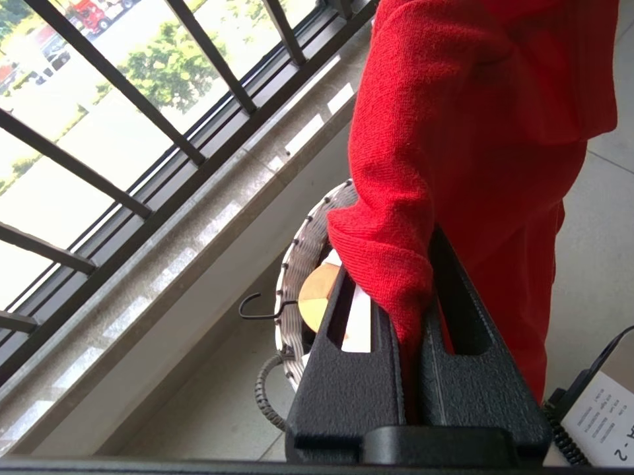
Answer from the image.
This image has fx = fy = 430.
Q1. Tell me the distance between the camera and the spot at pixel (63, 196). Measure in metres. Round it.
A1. The spot at pixel (63, 196) is at a depth of 0.71 m.

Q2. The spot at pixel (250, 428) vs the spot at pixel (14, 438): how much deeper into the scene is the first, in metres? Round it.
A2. Measured from the camera, the spot at pixel (250, 428) sits behind the spot at pixel (14, 438) by 0.16 m.

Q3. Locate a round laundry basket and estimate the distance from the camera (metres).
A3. (304, 257), 0.66 m

